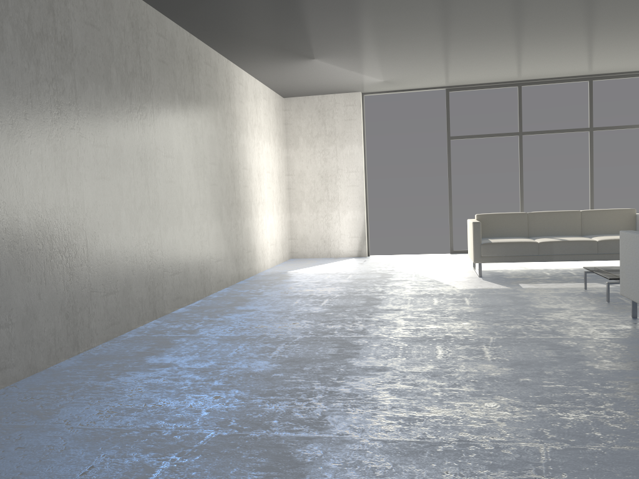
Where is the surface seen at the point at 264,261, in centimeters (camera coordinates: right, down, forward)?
(-73, 28, 730)

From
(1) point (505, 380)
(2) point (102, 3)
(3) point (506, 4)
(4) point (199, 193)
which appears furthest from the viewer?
(4) point (199, 193)

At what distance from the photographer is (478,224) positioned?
5848 millimetres

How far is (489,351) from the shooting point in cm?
309

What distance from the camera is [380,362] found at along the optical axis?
2.96m

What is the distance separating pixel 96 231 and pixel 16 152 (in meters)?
0.81

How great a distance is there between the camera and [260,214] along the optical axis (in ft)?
23.6

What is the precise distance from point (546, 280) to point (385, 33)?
115 inches

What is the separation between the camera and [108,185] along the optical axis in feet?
12.4

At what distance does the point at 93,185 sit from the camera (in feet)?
11.8

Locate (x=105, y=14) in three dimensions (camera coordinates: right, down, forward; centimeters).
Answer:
(-147, -154, 380)

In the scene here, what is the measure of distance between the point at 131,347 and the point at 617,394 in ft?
8.96

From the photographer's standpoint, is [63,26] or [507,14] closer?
[63,26]

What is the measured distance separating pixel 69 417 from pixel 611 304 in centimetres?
380

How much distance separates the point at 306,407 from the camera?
93.0 inches

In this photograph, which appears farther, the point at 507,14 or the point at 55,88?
the point at 507,14

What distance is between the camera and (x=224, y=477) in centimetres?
178

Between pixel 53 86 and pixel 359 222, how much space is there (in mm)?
5690

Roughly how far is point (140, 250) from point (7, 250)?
135 cm

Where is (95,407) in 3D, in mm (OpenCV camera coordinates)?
(-999, 751, 2470)

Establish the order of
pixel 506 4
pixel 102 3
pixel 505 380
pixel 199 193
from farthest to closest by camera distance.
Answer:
pixel 199 193 > pixel 506 4 > pixel 102 3 > pixel 505 380

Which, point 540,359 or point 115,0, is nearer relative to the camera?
point 540,359

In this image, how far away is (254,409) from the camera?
2364 mm
